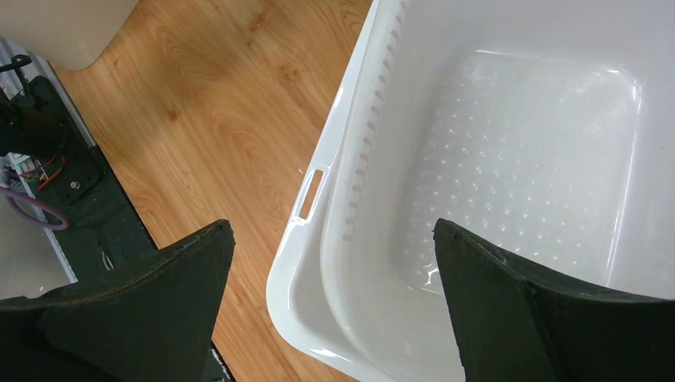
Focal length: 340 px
Depth to the surface at (40, 341), please. [millimetres] Reply in plain English.
=> About 54 millimetres.
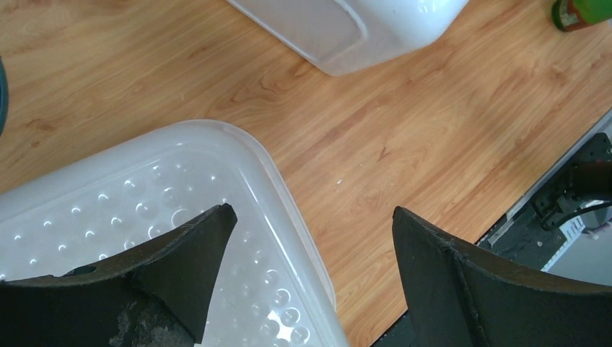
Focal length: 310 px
Depth to the surface at (317, 290), please. [millimetres] Reply in plain English.
=> About 257 millimetres.
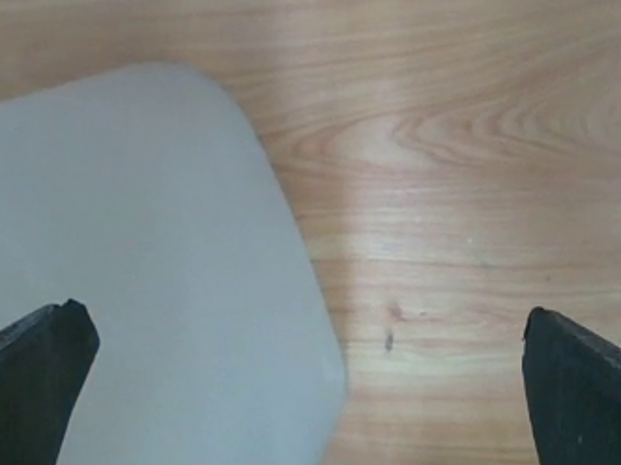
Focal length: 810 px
Depth to the surface at (388, 94), please. [millimetres] Reply in plain English.
=> About 338 millimetres.
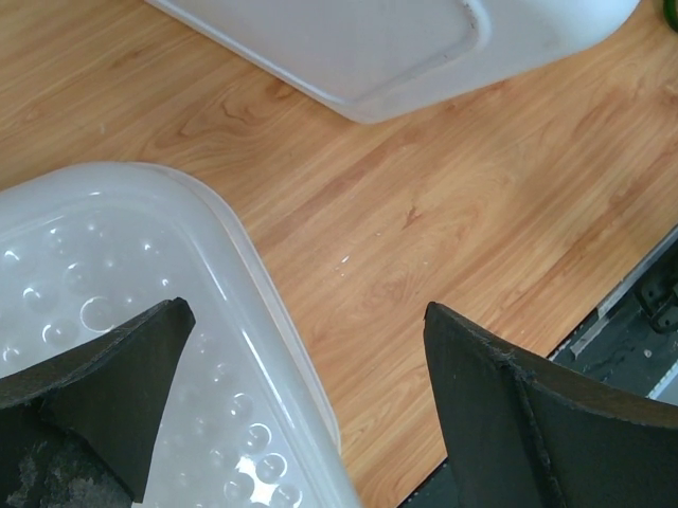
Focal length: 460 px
Depth to the surface at (478, 191), please. [millimetres] Reply in plain English.
=> About 450 millimetres.
